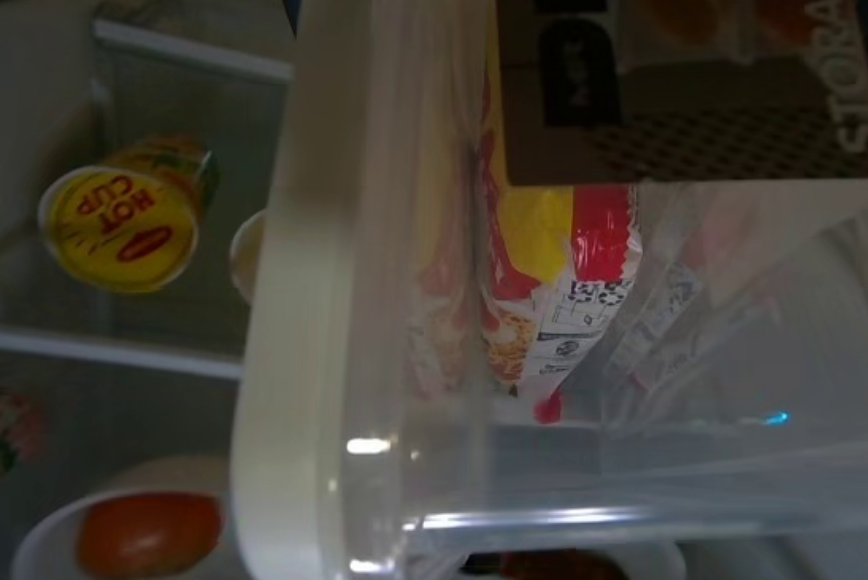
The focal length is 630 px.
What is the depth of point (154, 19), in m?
0.43
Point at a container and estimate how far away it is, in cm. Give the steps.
Location: (121, 218)
Endpoints: (110, 156), (165, 283)
Apparent size = √((165 − 110)² + (283 − 156)²) = 138 px
Actual size ≈ 7.8 cm
Depth = focal length × actual size / apparent size = 630 × 7.8 / 138 = 35.6 cm
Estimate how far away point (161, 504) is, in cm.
28.3
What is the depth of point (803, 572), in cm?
32.7
